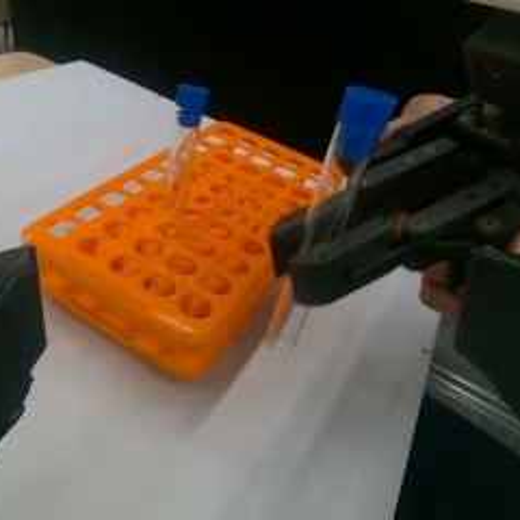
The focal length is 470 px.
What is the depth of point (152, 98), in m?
0.557
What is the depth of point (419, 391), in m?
0.294
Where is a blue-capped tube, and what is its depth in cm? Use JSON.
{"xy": [189, 92], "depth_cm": 24.8}
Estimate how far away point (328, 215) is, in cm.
16.3
